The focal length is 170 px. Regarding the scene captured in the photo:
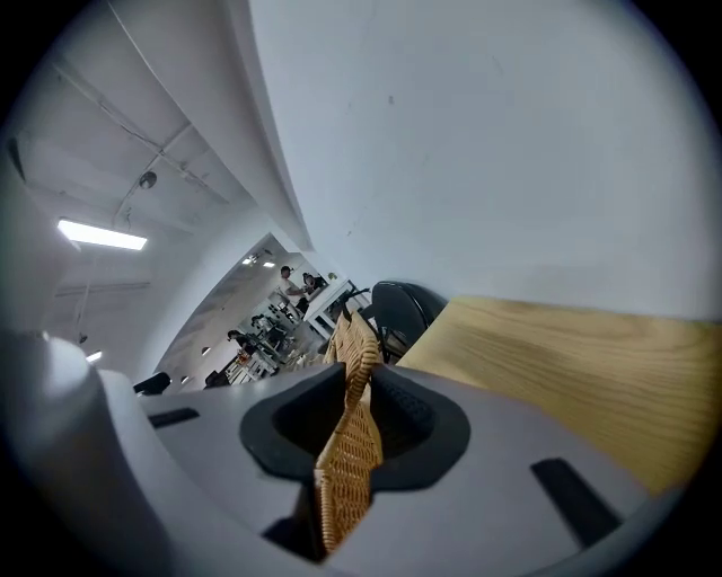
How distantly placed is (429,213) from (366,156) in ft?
0.416

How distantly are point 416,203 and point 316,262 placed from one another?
2.560 metres

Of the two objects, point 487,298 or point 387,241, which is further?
point 387,241

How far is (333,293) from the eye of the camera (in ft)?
5.255

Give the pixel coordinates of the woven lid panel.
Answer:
(345, 496)

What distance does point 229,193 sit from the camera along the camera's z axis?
2253 mm

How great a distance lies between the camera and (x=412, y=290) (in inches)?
15.30

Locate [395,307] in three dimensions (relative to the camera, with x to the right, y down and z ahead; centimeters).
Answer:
(10.3, 7.3, 48.1)

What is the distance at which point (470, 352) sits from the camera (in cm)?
18.9

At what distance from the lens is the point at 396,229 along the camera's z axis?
31.5 cm

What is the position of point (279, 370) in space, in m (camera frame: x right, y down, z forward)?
(-1.941, 2.140, 3.621)

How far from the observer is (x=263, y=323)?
5.238m

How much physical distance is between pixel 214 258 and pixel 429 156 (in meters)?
3.477

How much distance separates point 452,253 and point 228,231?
3.375m

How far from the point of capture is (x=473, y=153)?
11.1 cm

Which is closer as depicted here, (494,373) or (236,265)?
(494,373)

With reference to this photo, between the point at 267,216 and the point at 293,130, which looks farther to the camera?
the point at 267,216

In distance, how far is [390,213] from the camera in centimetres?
29.0
